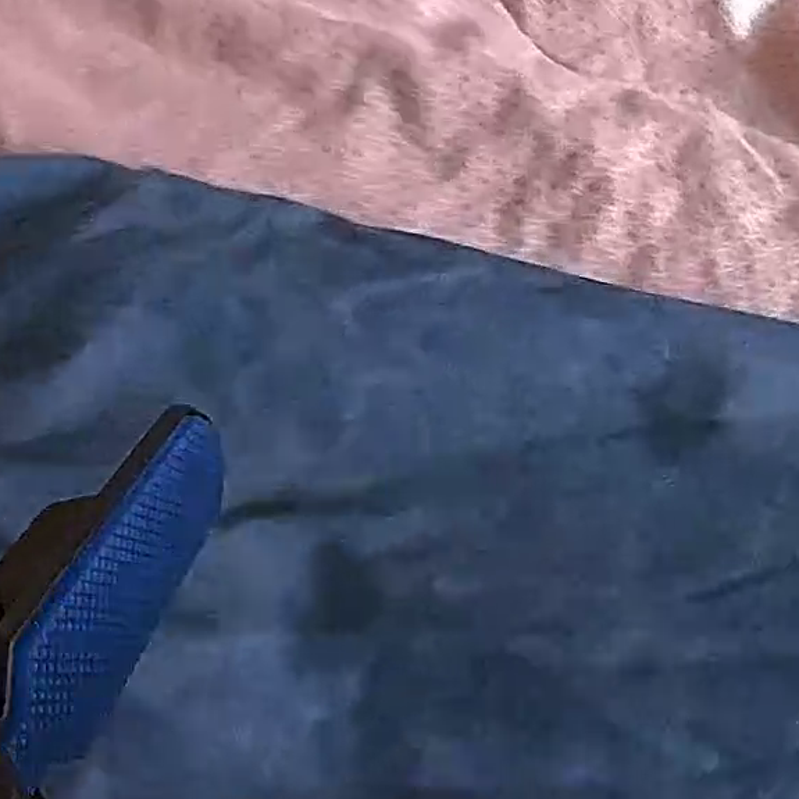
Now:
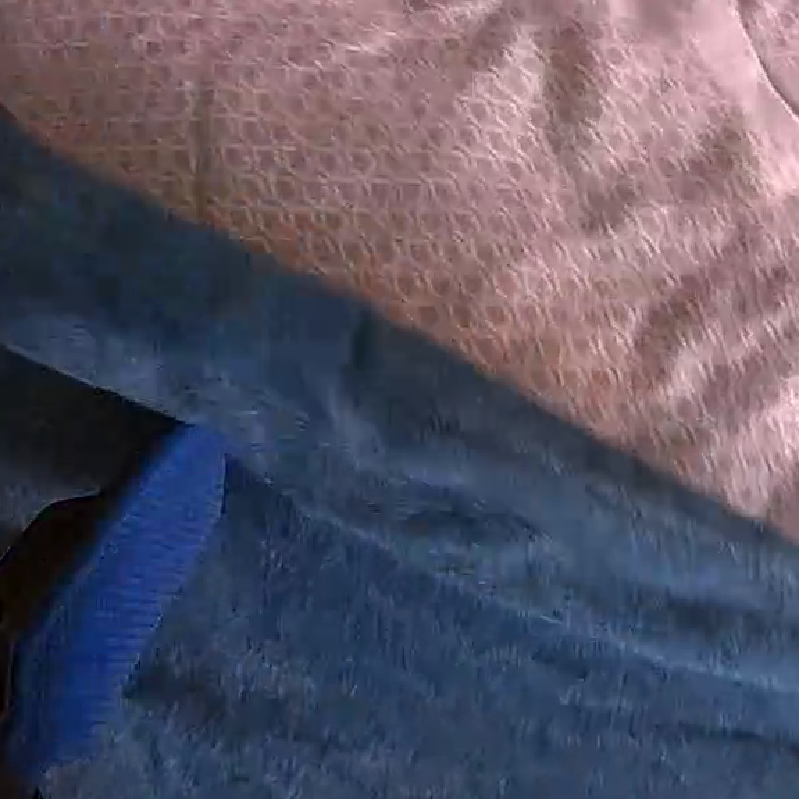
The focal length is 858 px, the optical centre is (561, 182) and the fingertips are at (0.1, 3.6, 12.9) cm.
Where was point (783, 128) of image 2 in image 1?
[557, 77]
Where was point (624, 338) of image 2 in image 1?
[489, 229]
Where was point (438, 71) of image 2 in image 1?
[328, 123]
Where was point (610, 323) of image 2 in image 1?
[477, 224]
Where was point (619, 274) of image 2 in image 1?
[473, 195]
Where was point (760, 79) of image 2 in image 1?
[538, 56]
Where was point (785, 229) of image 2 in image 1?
[568, 131]
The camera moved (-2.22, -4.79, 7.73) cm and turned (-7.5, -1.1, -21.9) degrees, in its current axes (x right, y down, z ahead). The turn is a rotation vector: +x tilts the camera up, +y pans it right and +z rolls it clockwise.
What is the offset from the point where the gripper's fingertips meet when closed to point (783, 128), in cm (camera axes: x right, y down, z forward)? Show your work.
In image 1: (557, 77)
Lens distortion: small
Corrected for the turn = (557, 77) rotated by (7.5, 1.1, 21.9) degrees = (635, -27)
Disparity in y = -27 - 128 = -155 px
Pixels from centre = -27 - 182 = -209 px
Depth = (focal length * move down - pixels from centre * move ahead) / disparity = (858 * (-4.79) - (-209) * 7.73) / (-155) = (-4109.82 - (-1615.57)) / (-155) = -2494.25 / (-155) = 16.1 cm
Right of the camera = (x - centre x) * depth / focal length = (783 - 561) * 16.1 / 858 = 4.2 cm
Down from the camera = (y - centre y) * depth / focal length = (128 - 182) * 16.1 / 858 = -1.0 cm
Offset = (right, down, depth) - fingertips = (4.2, -1.0, 16.1) - (0.1, 3.6, 12.9) = (4.1, -4.6, 3.2) cm
Between the fingers? no
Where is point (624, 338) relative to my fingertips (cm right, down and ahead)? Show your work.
In image 1: (489, 229)
Lens distortion: small
Corrected for the turn = (489, 229) rotated by (7.5, 1.1, 21.9) degrees = (514, 92)
Disparity in y = 92 - 338 = -246 px
Pixels from centre = 92 - 182 = -90 px
Depth = (focal length * move down - pixels from centre * move ahead) / disparity = (858 * (-4.79) - (-90) * 7.73) / (-246) = (-4109.82 - (-695.7)) / (-246) = -3414.12 / (-246) = 13.9 cm
Right of the camera = (x - centre x) * depth / focal length = (624 - 561) * 13.9 / 858 = 1.0 cm
Down from the camera = (y - centre y) * depth / focal length = (338 - 182) * 13.9 / 858 = 2.5 cm
Offset = (right, down, depth) - fingertips = (1.0, 2.5, 13.9) - (0.1, 3.6, 12.9) = (0.9, -1.1, 1.0) cm
Between the fingers? maybe
